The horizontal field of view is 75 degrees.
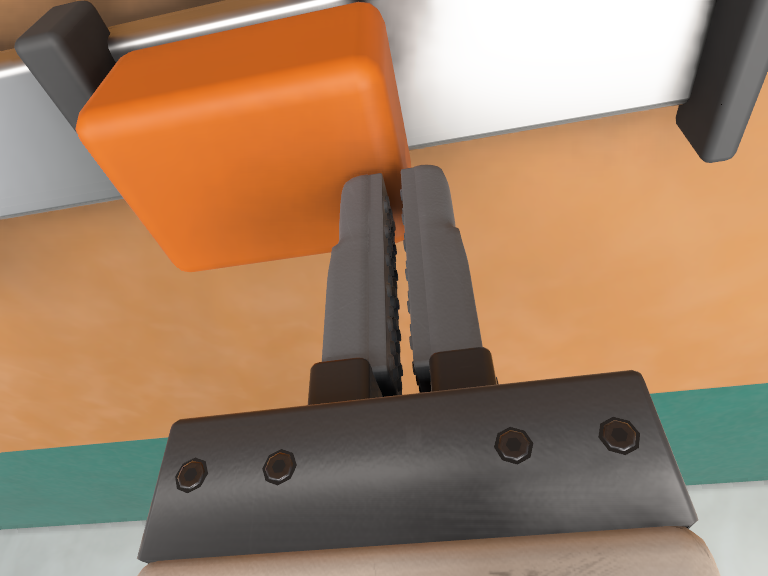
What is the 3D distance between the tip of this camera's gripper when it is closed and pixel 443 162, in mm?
86

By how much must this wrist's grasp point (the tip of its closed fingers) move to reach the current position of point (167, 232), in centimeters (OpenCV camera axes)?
(-6.3, 0.8, 1.0)

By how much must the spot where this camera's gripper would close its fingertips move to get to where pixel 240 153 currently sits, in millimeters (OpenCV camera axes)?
(-37, -8, -9)

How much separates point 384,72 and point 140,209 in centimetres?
7.3

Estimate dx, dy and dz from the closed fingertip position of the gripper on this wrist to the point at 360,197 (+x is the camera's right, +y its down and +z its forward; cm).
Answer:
(-0.9, 0.3, -1.2)

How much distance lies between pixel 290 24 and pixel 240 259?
0.210 feet

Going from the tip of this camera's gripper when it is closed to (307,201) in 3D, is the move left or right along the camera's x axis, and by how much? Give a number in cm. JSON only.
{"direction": "left", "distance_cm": 2.3}

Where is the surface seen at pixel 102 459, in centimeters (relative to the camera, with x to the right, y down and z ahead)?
(-143.2, 87.3, 255.4)

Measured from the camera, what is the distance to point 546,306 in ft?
0.913

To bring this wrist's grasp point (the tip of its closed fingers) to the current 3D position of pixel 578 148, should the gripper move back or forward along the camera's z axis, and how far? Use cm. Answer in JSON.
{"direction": "forward", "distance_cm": 7.3}

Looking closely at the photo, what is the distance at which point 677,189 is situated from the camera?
0.217 m

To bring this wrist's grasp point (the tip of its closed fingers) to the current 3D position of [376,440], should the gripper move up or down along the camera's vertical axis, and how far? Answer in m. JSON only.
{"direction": "down", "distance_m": 0.044}

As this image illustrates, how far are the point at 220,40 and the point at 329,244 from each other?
2.31 inches

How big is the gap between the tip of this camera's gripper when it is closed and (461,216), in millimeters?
106

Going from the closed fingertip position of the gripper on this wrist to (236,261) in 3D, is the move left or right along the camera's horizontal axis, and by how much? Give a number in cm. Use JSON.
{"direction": "left", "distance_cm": 4.7}

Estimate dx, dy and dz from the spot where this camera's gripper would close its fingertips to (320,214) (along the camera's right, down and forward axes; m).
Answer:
(-0.020, 0.004, 0.005)

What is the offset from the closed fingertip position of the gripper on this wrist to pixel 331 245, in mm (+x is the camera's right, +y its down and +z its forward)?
(-18, 12, 14)

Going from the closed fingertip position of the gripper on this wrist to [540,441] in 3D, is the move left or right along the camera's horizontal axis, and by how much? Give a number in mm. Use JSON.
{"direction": "right", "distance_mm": 17}

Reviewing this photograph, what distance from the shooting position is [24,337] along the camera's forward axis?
30.1 centimetres

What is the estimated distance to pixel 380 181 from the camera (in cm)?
12.0
